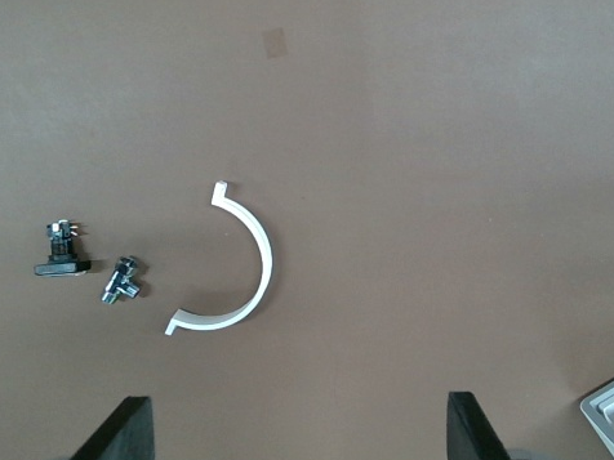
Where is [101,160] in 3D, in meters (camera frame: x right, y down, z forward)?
(-0.236, -0.080, 0.585)

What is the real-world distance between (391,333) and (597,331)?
24.5 centimetres

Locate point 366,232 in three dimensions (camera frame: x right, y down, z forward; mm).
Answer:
(70, 3, 576)

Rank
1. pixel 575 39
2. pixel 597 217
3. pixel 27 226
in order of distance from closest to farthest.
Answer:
pixel 575 39
pixel 597 217
pixel 27 226

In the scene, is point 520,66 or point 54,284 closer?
point 520,66

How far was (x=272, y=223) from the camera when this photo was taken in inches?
22.93

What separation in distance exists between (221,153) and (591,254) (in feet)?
1.448

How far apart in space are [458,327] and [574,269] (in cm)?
15.0

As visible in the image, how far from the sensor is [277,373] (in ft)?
2.025

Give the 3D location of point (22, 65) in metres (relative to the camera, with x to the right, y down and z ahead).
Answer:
(-0.319, -0.186, 0.571)

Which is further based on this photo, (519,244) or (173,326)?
(173,326)

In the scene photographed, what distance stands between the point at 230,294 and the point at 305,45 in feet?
0.979

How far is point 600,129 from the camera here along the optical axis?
53.3 centimetres

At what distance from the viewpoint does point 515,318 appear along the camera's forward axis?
0.581 metres

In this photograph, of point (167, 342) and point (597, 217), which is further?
point (167, 342)

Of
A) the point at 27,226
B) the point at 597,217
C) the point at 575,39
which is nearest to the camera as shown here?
the point at 575,39

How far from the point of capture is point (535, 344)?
0.584 metres

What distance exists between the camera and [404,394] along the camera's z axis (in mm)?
610

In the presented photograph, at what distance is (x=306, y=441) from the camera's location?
632mm

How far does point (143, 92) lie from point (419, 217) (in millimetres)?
342

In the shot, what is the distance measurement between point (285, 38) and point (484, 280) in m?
0.356

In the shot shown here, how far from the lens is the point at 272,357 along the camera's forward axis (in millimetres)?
614

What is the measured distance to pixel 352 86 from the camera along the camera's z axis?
546 mm
